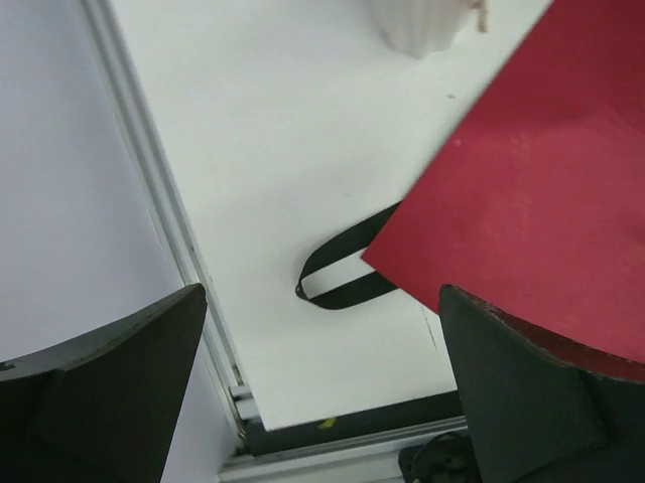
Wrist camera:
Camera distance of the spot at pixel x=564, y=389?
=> 2.8 inches
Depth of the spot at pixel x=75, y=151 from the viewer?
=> 15.9 inches
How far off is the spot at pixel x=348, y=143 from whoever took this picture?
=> 15.1 inches
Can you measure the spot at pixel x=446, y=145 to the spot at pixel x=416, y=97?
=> 2.1 inches
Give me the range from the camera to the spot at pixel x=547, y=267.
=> 14.0 inches
